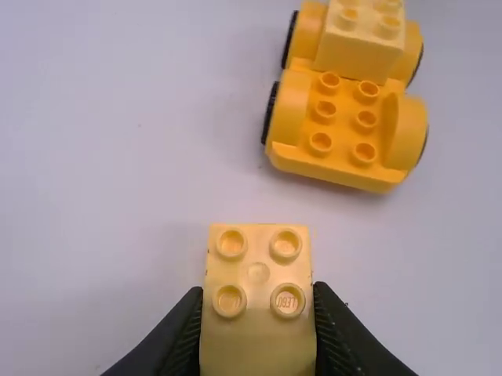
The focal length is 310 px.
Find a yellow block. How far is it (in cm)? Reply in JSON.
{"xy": [347, 132], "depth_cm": 11.8}
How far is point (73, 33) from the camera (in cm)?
15.8
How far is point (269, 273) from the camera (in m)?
0.092
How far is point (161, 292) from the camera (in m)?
0.106
